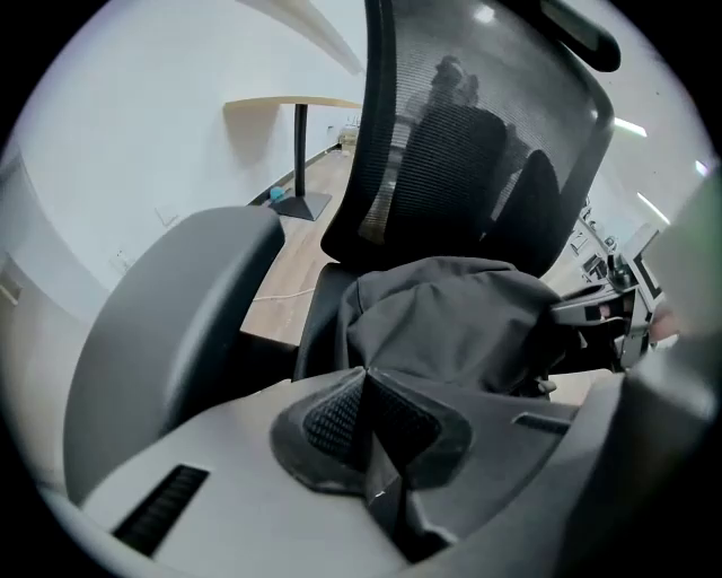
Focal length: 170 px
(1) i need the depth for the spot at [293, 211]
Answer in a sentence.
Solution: The z-distance from the camera to the spot at [293, 211] is 42.9 inches.
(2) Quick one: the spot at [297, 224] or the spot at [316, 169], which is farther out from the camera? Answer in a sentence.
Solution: Of the spot at [316, 169] and the spot at [297, 224], the more remote from the camera is the spot at [316, 169].
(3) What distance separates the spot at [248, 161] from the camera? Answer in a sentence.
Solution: In this image, the depth of the spot at [248, 161] is roughly 31.5 inches.
